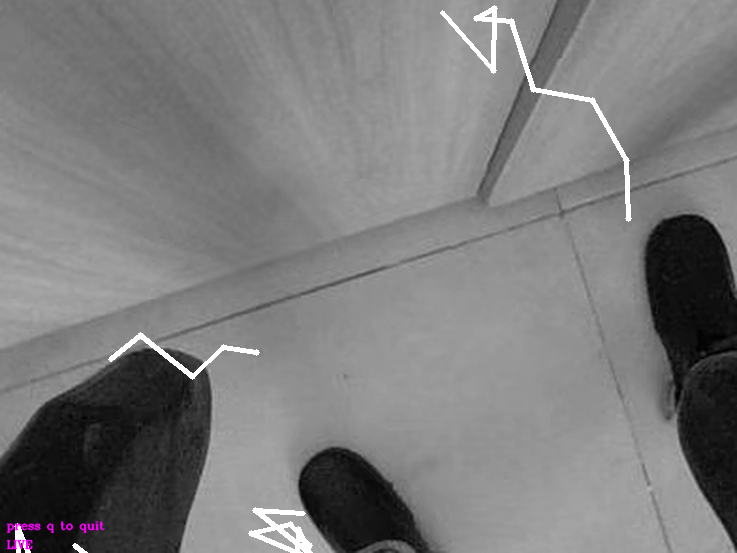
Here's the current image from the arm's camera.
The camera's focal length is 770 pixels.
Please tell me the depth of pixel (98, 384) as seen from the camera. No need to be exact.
3 inches
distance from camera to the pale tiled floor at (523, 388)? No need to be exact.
26 inches
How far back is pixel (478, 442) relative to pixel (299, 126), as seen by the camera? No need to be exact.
13 inches
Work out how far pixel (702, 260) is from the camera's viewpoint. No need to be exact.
25 inches
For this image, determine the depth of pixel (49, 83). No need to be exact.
9 inches
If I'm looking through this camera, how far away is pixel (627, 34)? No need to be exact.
13 inches
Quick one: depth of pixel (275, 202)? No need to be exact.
18 inches
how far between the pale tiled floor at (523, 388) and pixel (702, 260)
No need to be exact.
7 inches
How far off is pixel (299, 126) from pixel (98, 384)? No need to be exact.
10 inches
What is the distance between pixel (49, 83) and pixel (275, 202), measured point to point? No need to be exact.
9 inches
